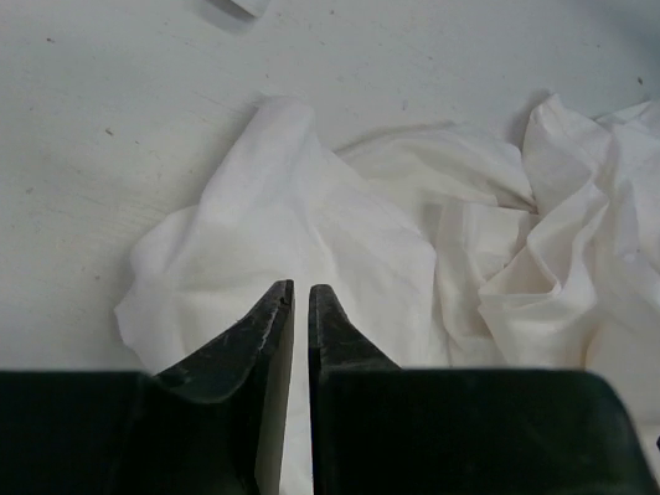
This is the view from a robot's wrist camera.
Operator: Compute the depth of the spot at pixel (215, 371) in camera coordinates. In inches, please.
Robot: 3.2 inches
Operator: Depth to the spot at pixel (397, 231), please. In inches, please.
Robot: 11.1 inches
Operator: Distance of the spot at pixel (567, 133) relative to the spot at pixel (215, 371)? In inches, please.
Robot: 14.3 inches
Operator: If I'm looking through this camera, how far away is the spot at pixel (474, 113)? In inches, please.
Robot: 12.8 inches
